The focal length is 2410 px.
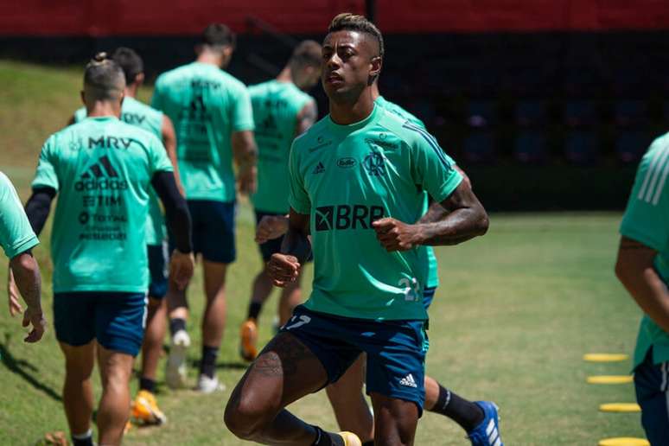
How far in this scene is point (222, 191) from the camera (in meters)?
18.2

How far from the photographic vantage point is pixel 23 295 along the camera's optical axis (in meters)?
9.90

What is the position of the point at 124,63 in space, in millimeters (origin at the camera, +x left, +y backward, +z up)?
(1385, -15852, 1049)

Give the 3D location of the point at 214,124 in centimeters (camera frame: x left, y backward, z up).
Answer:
(90, -1802, 74)

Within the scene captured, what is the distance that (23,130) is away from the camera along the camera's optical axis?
4522cm

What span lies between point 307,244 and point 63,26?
1756 inches

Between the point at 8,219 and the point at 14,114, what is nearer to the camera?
the point at 8,219

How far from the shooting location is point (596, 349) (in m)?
20.6

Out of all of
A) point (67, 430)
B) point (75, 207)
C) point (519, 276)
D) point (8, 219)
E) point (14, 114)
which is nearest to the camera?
point (8, 219)

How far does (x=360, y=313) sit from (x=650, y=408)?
2.02m

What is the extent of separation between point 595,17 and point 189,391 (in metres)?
37.1

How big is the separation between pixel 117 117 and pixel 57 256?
2.79 ft

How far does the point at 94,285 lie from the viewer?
41.5 feet

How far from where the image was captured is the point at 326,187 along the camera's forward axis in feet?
33.9

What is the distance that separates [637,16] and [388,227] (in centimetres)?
4494

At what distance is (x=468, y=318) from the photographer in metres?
24.0

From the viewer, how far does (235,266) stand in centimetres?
2695

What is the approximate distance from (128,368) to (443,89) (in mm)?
40457

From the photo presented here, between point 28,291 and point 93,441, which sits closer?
point 28,291

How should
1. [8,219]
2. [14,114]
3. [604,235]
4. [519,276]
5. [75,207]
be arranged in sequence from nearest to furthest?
[8,219], [75,207], [519,276], [604,235], [14,114]

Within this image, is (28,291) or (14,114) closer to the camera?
(28,291)

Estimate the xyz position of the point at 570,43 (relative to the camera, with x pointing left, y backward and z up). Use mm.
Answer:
(-5228, -53469, 3981)

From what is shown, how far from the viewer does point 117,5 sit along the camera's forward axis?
54031 millimetres
